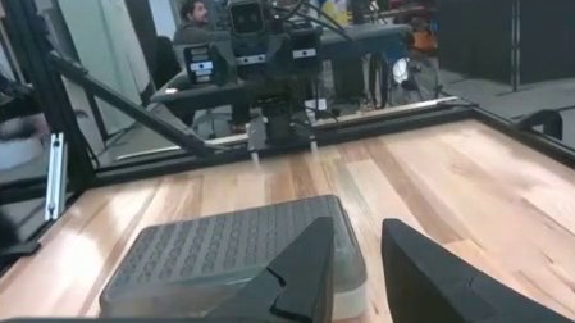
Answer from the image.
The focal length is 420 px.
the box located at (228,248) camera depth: 0.360 m
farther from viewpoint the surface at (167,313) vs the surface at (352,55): the surface at (352,55)
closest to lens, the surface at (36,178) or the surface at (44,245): the surface at (44,245)
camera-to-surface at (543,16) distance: 3.469 m
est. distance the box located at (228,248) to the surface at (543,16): 4.092 m
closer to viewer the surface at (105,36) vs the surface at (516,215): the surface at (516,215)
